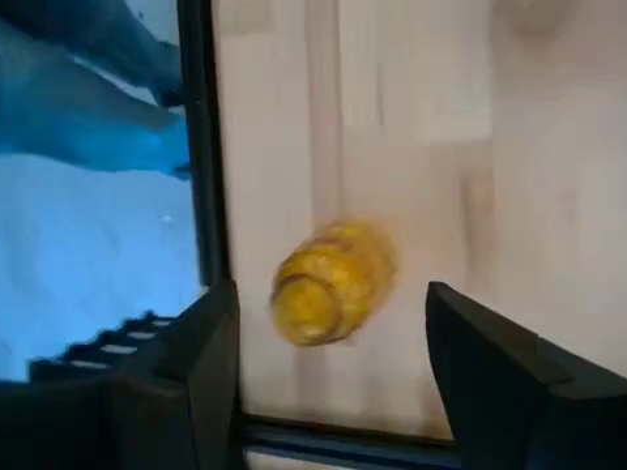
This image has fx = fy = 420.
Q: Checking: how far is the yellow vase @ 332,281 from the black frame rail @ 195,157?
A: ~174 millimeters
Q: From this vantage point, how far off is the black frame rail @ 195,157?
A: ~340 millimeters
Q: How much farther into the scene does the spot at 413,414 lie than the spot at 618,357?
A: ~48 millimeters
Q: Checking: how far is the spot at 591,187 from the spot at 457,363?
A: ~232 millimeters
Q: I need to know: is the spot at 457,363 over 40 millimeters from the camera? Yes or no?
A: Yes
